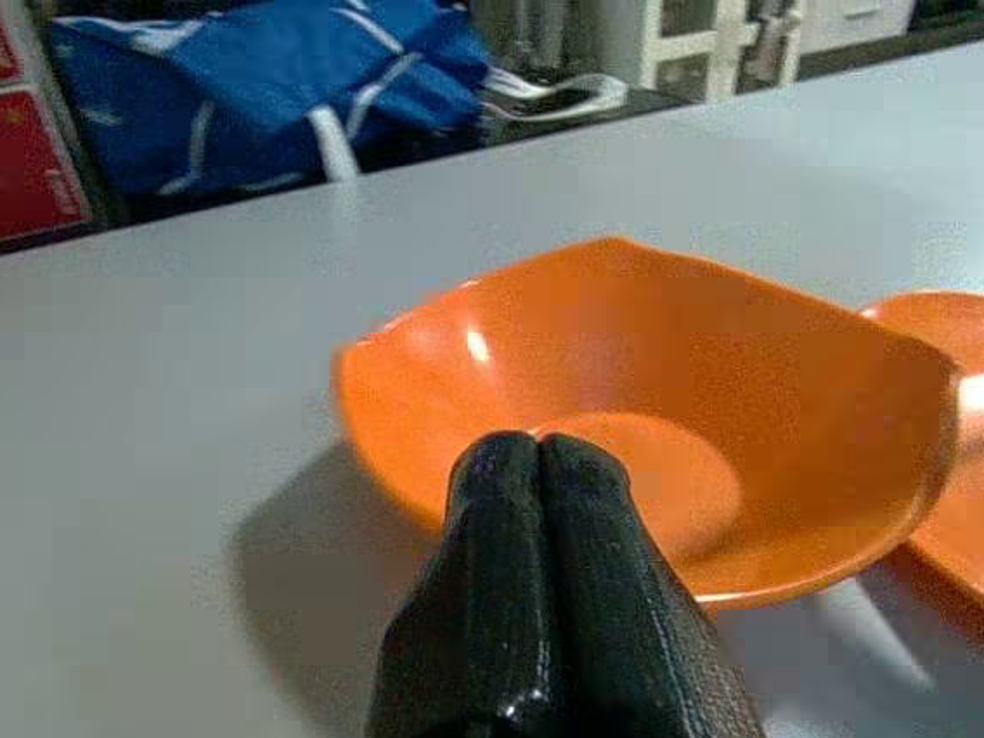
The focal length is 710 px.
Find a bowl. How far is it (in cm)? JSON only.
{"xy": [770, 494], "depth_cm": 25.5}
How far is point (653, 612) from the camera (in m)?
0.06
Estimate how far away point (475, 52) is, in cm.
71.0
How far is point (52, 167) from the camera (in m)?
0.54
